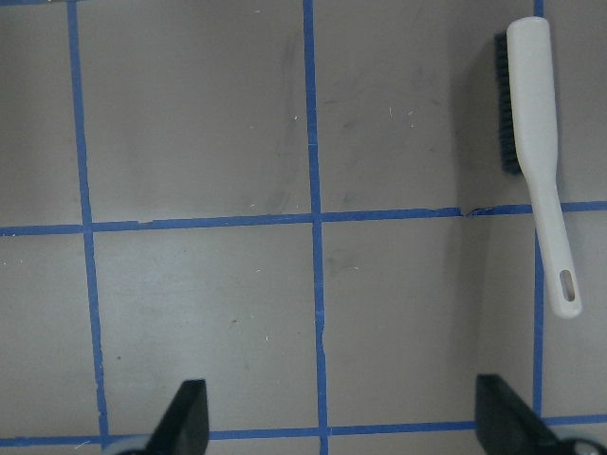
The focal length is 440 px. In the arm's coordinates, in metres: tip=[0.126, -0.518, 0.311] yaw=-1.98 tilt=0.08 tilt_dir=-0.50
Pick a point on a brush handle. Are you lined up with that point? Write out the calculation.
Brush handle: at (529, 51)
Where the gripper would land: (317, 275)
Error right in the image ≈ 0.200 m
Error up in the image ≈ 0.211 m
Image right, in the arm's axes = (cos(yaw), sin(yaw)) = (cos(-1.98), sin(-1.98)) = (-0.398, -0.917)
Image up, in the arm's axes = (-sin(yaw), cos(yaw)) = (0.917, -0.398)
Move = error right · image right + error up · image up = 0.200 · (-0.398, -0.917) + 0.211 · (0.917, -0.398) = (0.114, -0.267) m
Target = tip + move = (0.126, -0.518) + (0.114, -0.267) = (0.240, -0.785) m
Distance to move = √(0.114² + (-0.267)²) = 0.290 m
Lined up (within 0.02 m)? 0.290 ≥ 0.02, so no
